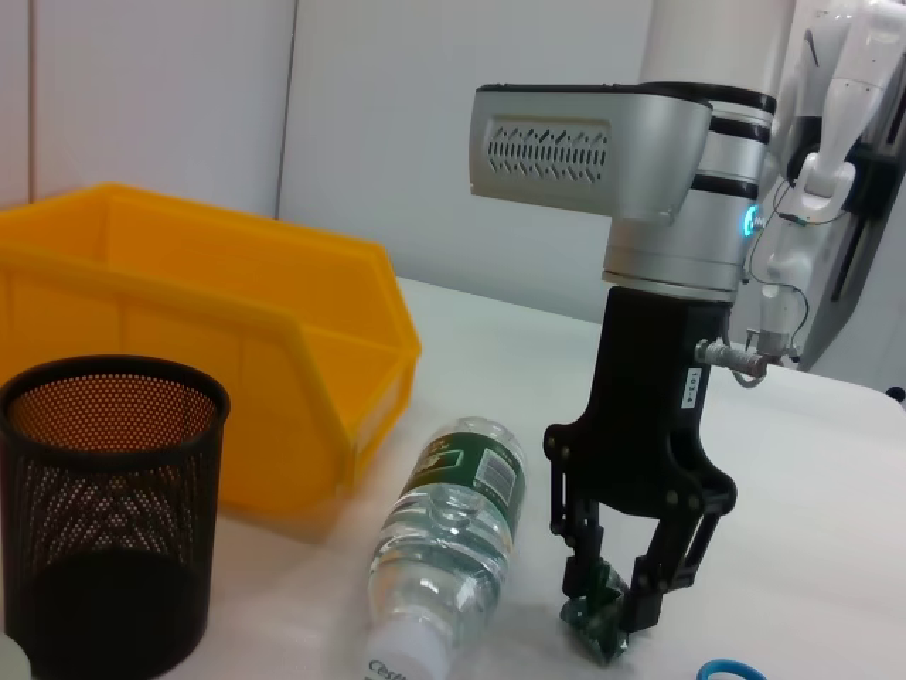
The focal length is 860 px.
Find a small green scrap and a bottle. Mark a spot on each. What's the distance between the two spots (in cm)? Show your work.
Small green scrap: pixel (595, 626), depth: about 38.9 cm
Bottle: pixel (440, 544), depth: about 36.3 cm
Offset in the image plane: about 8.1 cm
Depth offset = 38.9 - 36.3 = 2.6 cm
Straight-line distance = sqrt(offset in the image plane^2 + depth offset^2) = sqrt(8.1^2 + 2.6^2) = 8.5 cm
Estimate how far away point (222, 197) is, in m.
0.761
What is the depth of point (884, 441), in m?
0.676
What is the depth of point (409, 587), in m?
0.346
